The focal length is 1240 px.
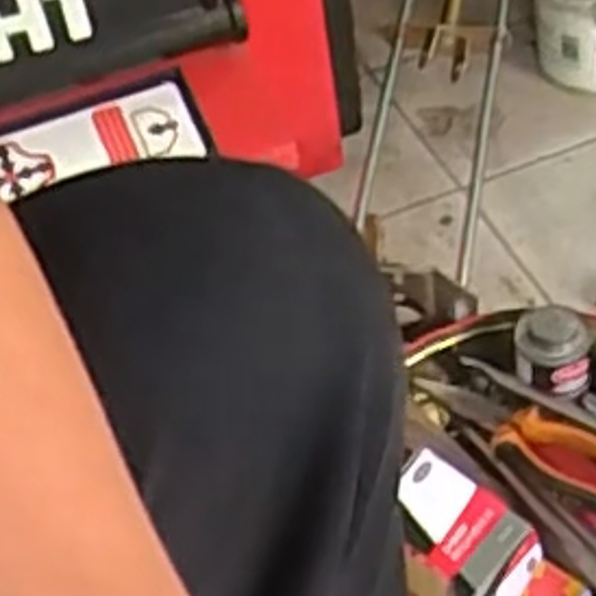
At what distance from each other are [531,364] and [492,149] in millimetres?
313

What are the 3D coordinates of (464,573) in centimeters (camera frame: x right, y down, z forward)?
(9.4, 15.6, 69.1)

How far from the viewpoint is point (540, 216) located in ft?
3.378

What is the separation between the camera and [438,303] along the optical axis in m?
0.867

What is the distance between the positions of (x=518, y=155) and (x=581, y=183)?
6.6 centimetres

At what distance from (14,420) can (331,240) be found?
137 millimetres

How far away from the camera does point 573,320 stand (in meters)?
0.836

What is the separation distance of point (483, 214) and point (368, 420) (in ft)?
2.280

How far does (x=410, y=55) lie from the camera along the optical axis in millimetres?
1166

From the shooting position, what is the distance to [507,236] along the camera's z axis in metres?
1.015

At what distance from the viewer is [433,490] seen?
73.4cm

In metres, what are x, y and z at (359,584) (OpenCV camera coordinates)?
(0.020, 0.092, 0.395)

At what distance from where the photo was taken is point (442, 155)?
1106 millimetres

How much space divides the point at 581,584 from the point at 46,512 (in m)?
0.574

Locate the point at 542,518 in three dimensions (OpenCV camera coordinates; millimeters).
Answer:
(152, 137, 755)

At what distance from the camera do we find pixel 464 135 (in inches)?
44.13

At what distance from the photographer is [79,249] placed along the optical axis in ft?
1.018
